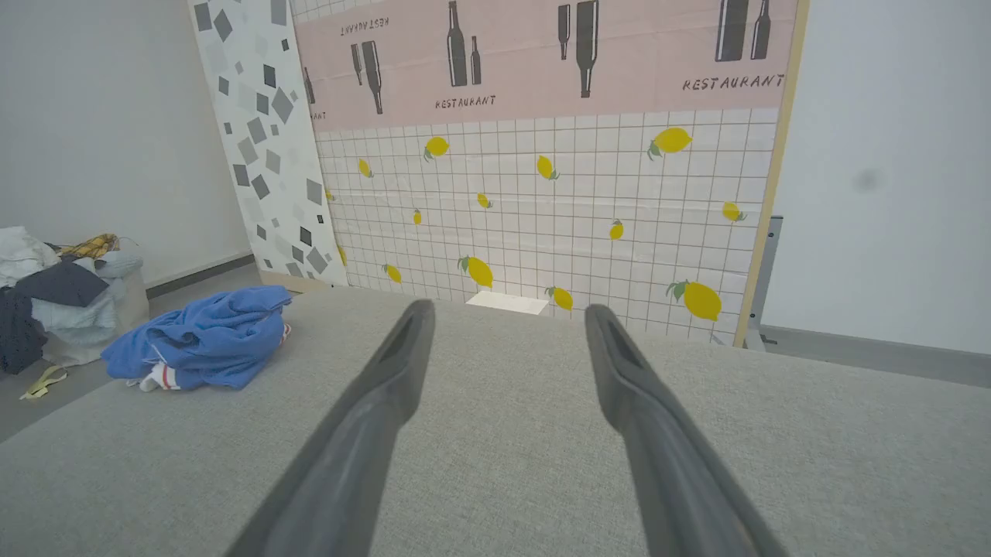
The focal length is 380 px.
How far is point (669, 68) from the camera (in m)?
0.745
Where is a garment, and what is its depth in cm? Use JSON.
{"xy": [203, 337], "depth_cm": 37.8}
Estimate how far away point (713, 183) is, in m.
0.780
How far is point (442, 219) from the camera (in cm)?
111.2
